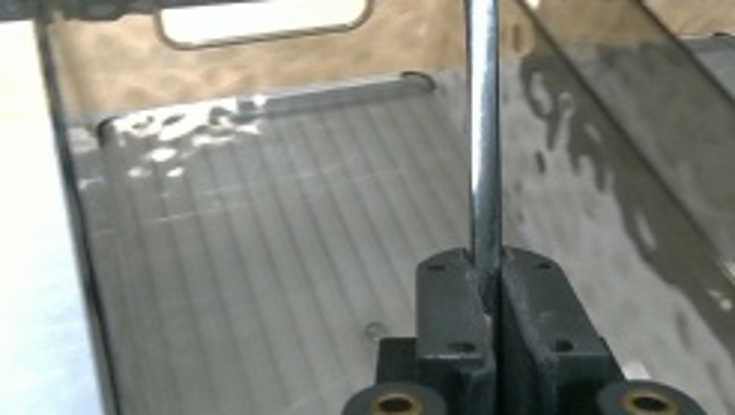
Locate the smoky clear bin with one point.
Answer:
(246, 270)

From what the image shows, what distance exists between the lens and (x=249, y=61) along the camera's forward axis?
0.283 m

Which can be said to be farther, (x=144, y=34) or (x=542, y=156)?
(x=144, y=34)

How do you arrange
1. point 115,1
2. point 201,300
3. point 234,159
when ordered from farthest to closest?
point 234,159
point 115,1
point 201,300

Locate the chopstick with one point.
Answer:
(482, 79)

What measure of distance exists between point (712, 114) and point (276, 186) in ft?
0.536

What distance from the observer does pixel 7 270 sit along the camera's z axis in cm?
22.8

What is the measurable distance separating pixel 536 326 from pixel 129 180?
0.209 m

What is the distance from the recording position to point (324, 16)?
1.038 feet

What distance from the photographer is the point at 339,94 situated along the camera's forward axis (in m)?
0.301

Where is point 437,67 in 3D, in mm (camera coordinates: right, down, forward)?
(33, -64, 303)

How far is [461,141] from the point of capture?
289 millimetres

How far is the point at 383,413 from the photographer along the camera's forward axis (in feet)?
0.229

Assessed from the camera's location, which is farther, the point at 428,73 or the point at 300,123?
the point at 428,73

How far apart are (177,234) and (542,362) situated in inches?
7.52

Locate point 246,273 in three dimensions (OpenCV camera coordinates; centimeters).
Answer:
(-4.2, 2.4, 23.5)

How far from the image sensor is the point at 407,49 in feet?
0.995

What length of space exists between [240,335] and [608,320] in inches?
4.92

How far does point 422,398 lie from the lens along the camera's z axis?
0.071 meters
